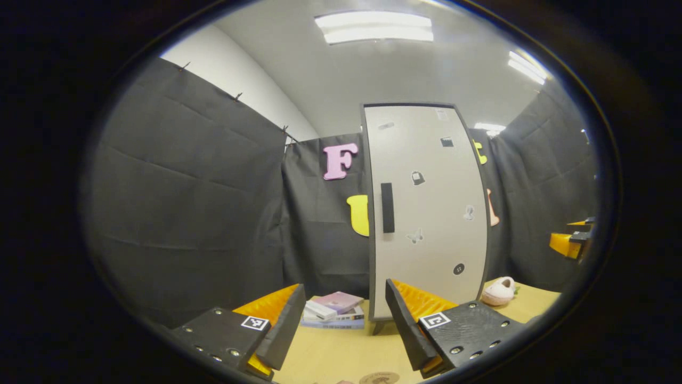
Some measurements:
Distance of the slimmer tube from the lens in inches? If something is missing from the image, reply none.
none

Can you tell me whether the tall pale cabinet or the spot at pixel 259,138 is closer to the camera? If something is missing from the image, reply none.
The tall pale cabinet.

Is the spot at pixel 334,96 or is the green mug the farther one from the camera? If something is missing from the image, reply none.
none

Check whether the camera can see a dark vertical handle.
Yep.

